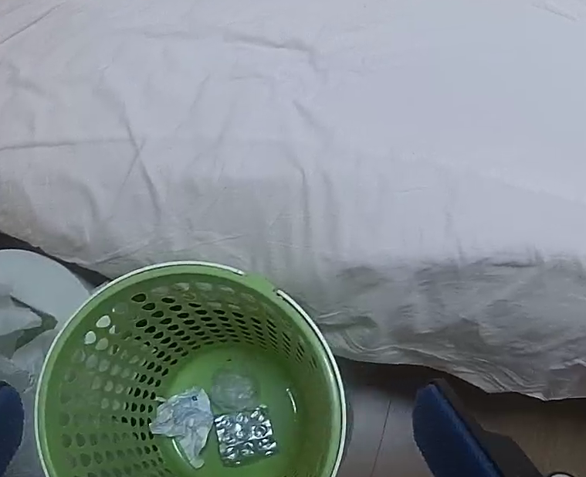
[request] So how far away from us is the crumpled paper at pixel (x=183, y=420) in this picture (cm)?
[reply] 57 cm
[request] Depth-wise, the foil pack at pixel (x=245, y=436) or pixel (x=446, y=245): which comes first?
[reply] pixel (x=446, y=245)
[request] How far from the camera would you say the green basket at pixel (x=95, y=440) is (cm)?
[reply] 42 cm
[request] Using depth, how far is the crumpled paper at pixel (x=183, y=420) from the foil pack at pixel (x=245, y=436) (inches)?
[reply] 3 in
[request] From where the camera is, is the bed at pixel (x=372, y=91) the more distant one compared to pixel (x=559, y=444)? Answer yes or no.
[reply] no
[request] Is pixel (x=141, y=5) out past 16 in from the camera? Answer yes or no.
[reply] yes
